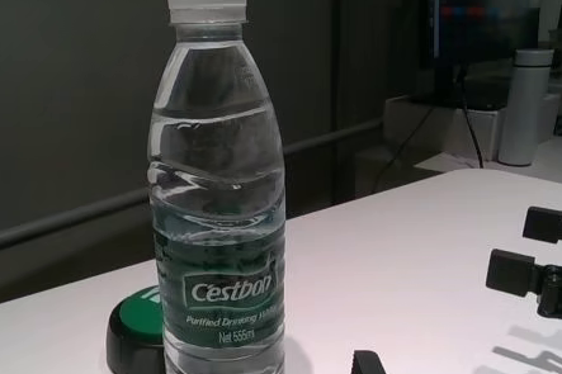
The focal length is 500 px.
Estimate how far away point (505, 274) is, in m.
0.219
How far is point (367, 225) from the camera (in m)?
0.525
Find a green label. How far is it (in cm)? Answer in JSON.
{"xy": [221, 290], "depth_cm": 21.6}
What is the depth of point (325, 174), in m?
1.212
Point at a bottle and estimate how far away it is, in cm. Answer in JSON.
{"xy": [215, 141], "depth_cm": 19.6}
